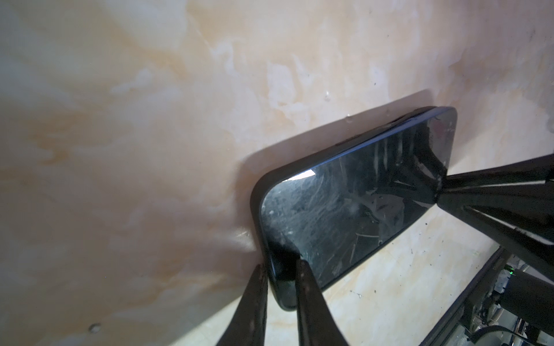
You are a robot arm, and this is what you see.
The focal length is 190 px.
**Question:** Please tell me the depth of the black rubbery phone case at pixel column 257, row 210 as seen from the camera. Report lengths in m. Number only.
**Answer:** 0.079

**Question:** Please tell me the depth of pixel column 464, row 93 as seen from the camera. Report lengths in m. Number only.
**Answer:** 0.165

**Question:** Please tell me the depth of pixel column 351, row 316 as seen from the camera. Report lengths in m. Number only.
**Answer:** 0.147

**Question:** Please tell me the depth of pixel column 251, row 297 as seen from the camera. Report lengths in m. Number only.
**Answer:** 0.069

